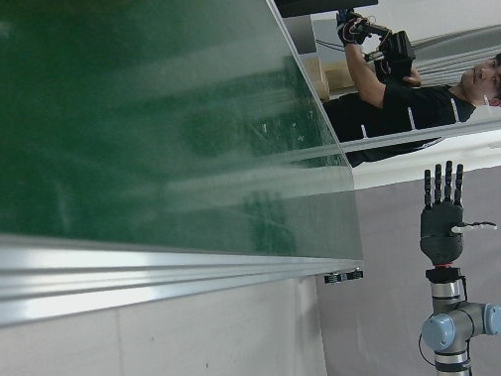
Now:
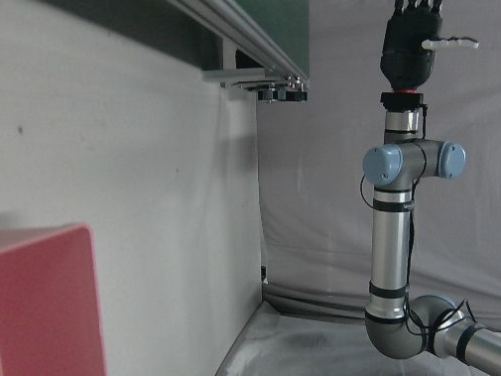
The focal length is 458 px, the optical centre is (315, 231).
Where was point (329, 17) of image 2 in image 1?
[368, 203]
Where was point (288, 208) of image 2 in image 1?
[351, 365]
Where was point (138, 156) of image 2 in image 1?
[256, 356]
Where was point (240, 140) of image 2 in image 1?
[308, 312]
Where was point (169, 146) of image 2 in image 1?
[270, 340]
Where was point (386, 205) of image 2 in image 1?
[447, 367]
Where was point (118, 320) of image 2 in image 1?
out of view
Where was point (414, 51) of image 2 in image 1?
[446, 234]
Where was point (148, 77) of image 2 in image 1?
[257, 294]
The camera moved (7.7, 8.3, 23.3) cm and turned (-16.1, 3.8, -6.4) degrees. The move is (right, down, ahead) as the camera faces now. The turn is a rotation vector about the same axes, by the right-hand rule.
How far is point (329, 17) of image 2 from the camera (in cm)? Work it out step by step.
Match in image 1: (368, 203)
Lens distortion: small
Corrected for the turn = (368, 203) rotated by (16.1, -3.8, 6.4) degrees = (350, 74)
Shift in y = 74 − 17 = 57 px
Pixels from centre = 74 − 231 = -157 px
Depth = (focal length × move down − pixels from centre × move ahead) / shift = (458 × 8.3 − (-157) × 23.3) / 57 = (3801.4 − (-3658.1)) / 57 = 7459.5 / 57 = 130.9 cm
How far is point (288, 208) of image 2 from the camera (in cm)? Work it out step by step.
Match in image 1: (351, 365)
Lens distortion: small
Corrected for the turn = (351, 365) rotated by (16.1, -3.8, 6.4) degrees = (312, 234)
Shift in y = 234 − 208 = 26 px
Pixels from centre = 234 − 231 = 3 px
Depth = (focal length × move down − pixels from centre × move ahead) / shift = (458 × 8.3 − 3 × 23.3) / 26 = (3801.4 − 69.9) / 26 = 3731.5 / 26 = 143.5 cm
